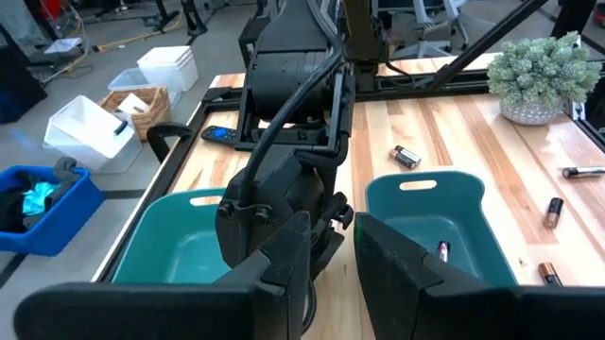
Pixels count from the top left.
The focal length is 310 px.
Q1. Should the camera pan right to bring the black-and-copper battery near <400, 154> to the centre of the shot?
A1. yes

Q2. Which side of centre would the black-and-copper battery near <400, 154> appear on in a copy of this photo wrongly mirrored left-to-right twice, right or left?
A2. right

